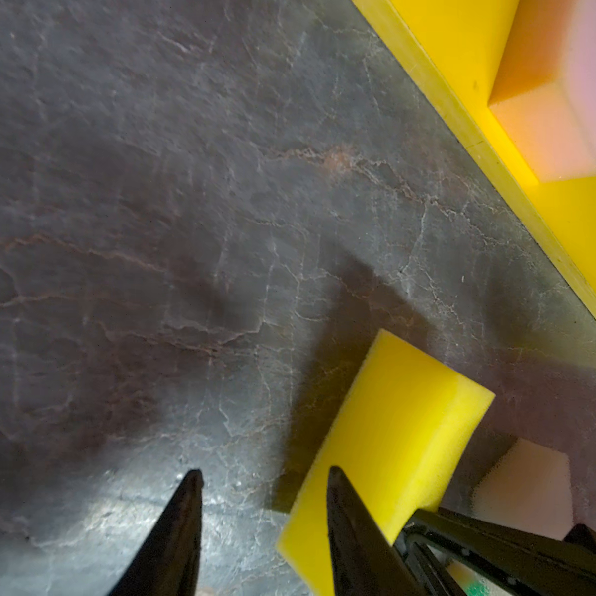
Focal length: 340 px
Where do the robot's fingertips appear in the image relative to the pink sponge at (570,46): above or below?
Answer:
below
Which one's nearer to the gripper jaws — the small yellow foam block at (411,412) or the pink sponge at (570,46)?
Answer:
the small yellow foam block
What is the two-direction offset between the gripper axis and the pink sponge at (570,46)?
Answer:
right 14.5 cm; up 11.5 cm
